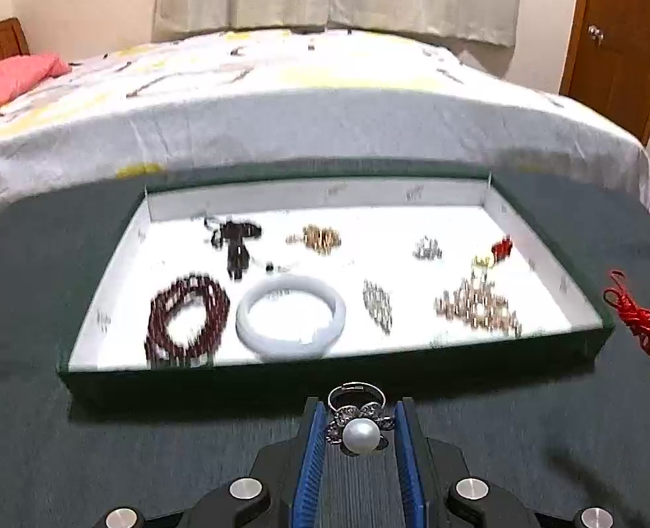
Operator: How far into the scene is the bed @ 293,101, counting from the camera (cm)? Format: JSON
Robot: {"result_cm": 51.5}
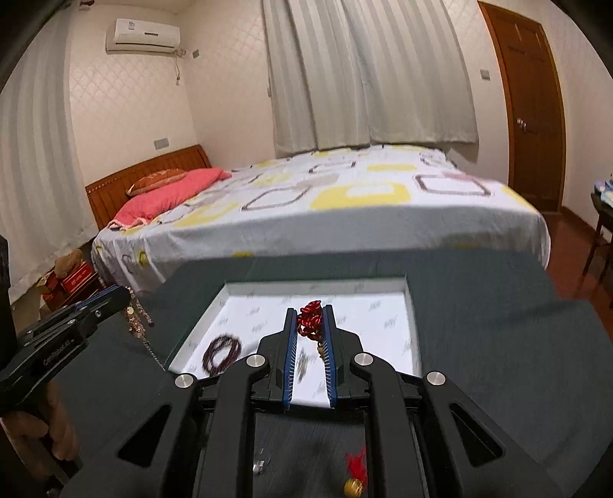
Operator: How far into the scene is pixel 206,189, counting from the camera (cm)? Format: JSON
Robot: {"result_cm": 142.8}
